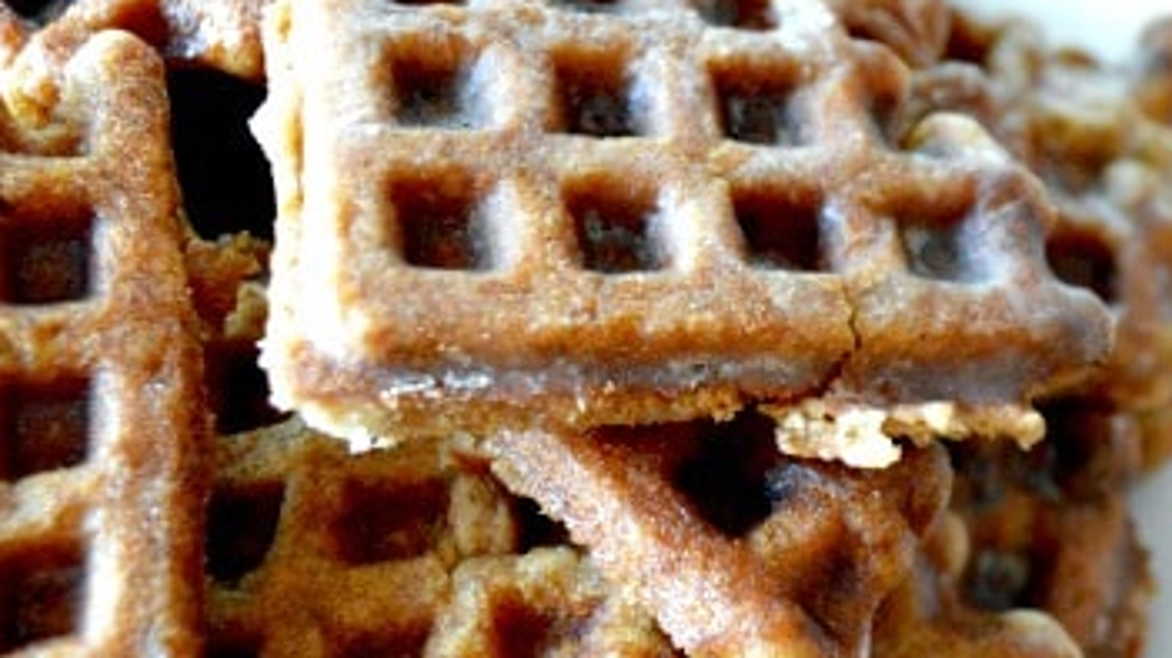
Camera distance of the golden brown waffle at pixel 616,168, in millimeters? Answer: ~364 mm
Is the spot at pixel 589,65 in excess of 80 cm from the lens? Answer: no
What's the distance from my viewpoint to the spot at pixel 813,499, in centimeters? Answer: ~36.3 cm
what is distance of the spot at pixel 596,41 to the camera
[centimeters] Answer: ~37.7 cm
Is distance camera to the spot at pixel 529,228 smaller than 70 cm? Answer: yes
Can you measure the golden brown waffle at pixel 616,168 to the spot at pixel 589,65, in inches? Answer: ~0.8 in
